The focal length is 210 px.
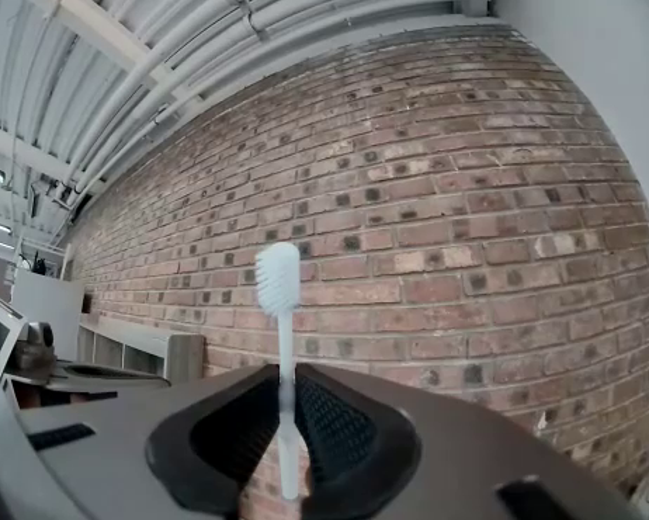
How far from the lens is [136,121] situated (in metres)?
0.86

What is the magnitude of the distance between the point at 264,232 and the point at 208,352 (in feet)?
1.29

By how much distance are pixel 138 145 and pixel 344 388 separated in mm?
1930

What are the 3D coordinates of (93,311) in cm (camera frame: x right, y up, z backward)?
(-149.2, -34.4, -88.1)

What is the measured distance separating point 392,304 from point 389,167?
33.8 cm

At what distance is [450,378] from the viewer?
0.37 meters

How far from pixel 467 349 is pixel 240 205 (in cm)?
71.1

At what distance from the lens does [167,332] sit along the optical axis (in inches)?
22.77

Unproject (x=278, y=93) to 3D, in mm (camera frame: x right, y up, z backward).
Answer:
(-173, 732, -780)

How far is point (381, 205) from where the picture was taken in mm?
505

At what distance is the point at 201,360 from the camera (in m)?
0.52

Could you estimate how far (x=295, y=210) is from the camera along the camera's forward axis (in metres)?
0.58

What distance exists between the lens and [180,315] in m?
0.61

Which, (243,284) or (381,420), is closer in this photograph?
(381,420)

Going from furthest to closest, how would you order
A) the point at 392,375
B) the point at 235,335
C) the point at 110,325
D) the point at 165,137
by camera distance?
the point at 165,137 → the point at 110,325 → the point at 235,335 → the point at 392,375

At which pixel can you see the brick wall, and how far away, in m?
[450, 229], 0.444 m

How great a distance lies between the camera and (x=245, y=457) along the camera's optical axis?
68 millimetres

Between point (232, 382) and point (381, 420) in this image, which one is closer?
point (381, 420)
